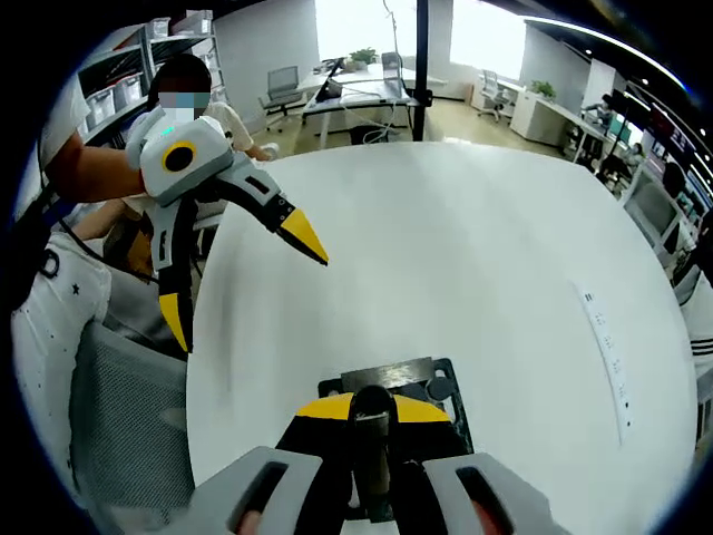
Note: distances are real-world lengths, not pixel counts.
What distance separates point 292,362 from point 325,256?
5.12 inches

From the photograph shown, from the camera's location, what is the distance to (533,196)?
395 mm

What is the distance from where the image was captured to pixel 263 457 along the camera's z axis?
0.05 metres

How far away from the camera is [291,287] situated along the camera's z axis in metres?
0.29

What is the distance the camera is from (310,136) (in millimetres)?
2240

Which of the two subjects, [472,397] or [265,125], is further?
[265,125]

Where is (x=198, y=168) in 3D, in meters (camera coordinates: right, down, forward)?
(-0.133, -0.090, 0.136)

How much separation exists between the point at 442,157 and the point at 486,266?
12.39 inches

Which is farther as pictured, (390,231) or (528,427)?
(390,231)

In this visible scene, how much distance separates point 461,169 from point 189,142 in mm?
486

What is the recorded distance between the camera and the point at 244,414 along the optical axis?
0.20 meters

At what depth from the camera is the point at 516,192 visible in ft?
1.31

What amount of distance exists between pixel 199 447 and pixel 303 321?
214 millimetres

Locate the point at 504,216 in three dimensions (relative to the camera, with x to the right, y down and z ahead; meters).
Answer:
(0.242, -0.115, 0.354)

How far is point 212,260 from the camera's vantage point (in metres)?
0.32

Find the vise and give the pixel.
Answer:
(429,378)

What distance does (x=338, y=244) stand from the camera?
1.066 ft

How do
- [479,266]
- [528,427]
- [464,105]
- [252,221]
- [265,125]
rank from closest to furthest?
[528,427] < [479,266] < [252,221] < [265,125] < [464,105]
